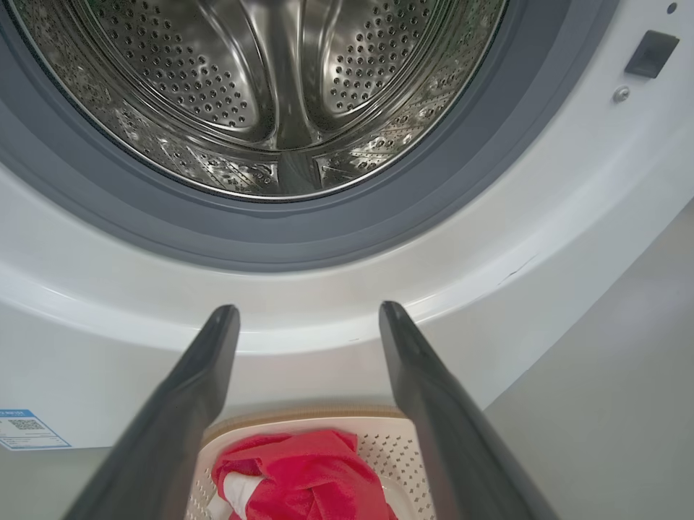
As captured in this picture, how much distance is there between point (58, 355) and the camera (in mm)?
265

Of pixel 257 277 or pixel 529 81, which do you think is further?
pixel 257 277

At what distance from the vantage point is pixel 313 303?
1.039 feet

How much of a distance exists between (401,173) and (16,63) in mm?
254

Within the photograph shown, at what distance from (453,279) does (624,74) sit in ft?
0.553

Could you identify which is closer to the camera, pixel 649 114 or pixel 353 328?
pixel 649 114

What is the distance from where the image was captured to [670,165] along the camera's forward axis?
0.230 m

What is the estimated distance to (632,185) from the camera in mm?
242

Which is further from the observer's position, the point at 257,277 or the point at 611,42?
the point at 257,277

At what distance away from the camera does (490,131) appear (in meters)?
0.233

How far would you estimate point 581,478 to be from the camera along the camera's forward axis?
1.779 feet

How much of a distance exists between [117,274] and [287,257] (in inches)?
5.26

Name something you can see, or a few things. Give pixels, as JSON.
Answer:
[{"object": "drum", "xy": [262, 87]}]

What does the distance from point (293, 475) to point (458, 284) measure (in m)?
0.243

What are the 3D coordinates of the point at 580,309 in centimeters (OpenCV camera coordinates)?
(19.9, 4.2, 31.1)

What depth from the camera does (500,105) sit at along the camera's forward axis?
0.745ft

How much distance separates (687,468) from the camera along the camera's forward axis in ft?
1.975

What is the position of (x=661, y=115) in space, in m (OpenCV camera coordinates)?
(0.186, -0.086, 0.218)
